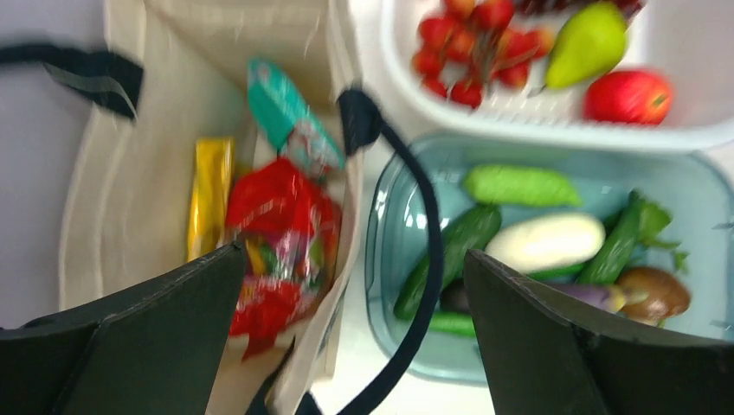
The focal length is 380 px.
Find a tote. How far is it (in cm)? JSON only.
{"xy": [112, 216], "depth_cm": 23.7}
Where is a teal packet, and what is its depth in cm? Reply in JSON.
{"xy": [286, 117], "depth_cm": 33.8}
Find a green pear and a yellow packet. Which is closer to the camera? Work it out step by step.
Green pear: at (589, 43), depth ≈ 39.6 cm
Yellow packet: at (210, 194), depth ≈ 33.2 cm
Depths: 33.2 < 39.6
Answer: yellow packet
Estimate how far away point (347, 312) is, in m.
0.459
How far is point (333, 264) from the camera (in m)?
0.364
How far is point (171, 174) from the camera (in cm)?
29.4
